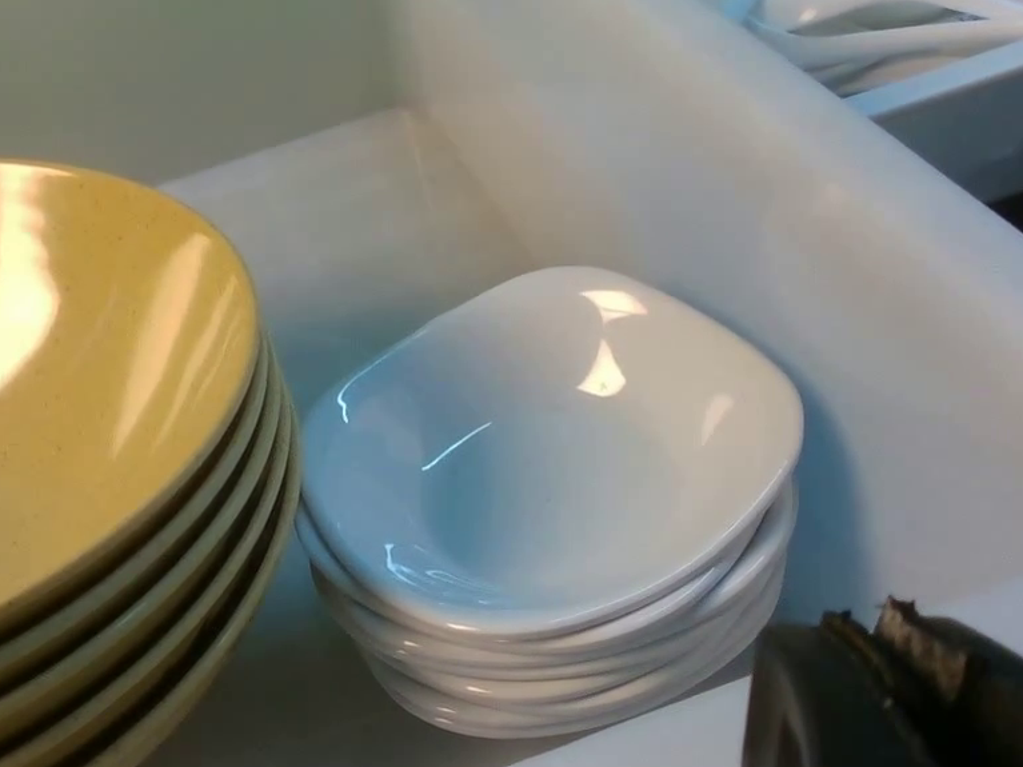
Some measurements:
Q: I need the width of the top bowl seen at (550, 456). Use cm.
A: 12.4 cm
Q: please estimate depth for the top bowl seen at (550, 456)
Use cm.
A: 34.7 cm
